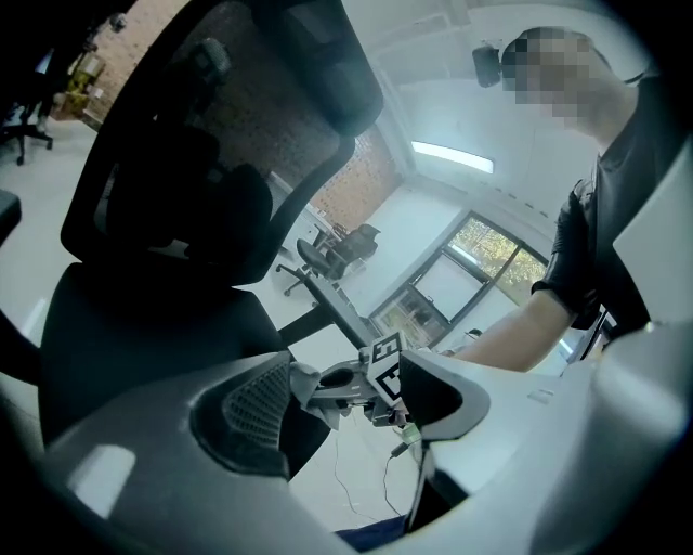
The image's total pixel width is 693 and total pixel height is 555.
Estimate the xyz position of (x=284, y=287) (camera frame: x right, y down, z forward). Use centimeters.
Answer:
(-68.6, 13.7, 171.8)

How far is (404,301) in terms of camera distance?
2560 millimetres

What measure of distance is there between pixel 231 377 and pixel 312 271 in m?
1.910

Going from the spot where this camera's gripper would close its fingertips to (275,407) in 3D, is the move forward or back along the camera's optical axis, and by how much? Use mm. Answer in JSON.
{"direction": "back", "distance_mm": 22}

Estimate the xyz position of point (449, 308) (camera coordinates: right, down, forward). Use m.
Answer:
(1.493, 0.482, 2.127)

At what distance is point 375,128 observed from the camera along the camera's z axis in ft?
6.744

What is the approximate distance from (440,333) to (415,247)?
52.51 inches

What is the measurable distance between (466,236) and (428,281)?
965mm

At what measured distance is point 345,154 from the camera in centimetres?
40.0

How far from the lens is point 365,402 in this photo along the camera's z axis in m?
0.205

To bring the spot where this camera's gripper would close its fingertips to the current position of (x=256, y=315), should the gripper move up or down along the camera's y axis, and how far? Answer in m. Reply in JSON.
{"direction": "down", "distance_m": 0.057}

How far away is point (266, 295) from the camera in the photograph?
142.3 cm

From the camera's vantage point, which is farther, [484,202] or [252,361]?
[484,202]

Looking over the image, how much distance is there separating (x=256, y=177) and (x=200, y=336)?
1.128ft

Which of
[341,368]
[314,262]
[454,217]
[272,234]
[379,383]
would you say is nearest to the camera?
[379,383]

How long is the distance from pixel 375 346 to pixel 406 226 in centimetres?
270.0

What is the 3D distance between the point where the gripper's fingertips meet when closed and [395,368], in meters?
0.124

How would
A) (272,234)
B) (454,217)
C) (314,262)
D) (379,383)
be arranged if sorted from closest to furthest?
1. (379,383)
2. (272,234)
3. (314,262)
4. (454,217)

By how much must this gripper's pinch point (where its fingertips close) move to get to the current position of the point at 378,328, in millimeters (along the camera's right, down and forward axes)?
(513, 841, 2508)

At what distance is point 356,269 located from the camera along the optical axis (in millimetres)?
2801

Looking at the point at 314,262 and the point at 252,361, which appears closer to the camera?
the point at 252,361

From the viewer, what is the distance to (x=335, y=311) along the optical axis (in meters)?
0.351

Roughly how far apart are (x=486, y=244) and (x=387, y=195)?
78.96 inches

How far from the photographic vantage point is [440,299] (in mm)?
2243

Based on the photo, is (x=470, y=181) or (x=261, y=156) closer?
(x=261, y=156)

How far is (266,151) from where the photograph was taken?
0.877ft

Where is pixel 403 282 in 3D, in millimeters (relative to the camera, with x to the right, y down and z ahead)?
(896, 113, 2524)
